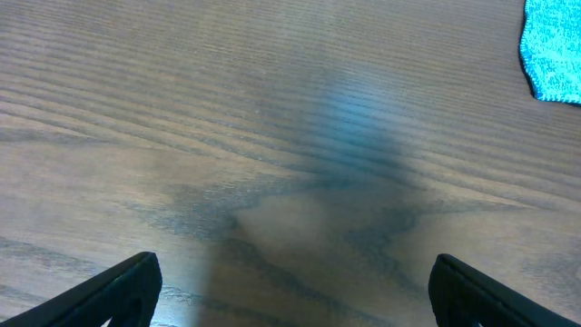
Vertically, in the gripper's view, how far is the blue cloth located at (551, 32) from the jaws' center line? [meters] Format: JSON Count down as positive.
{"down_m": -0.064}
If the gripper moves 0.08 m in the direction it points, is it still short of the blue cloth located at (551, 32), or not? Format: JSON
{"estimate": true}
What's the lateral misalignment of the blue cloth located at (551, 32) relative to the jaws? [meters] Format: JSON Count left as positive.
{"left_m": -0.204}
